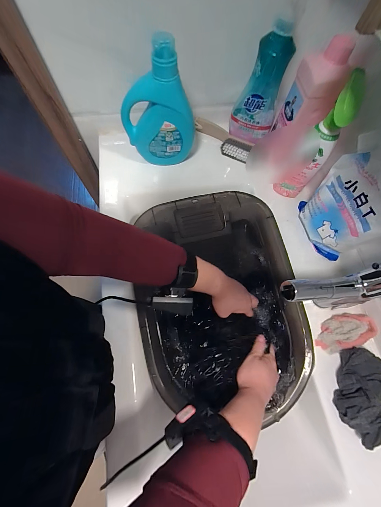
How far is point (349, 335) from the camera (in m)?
0.386
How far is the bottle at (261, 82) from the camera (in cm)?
46.9
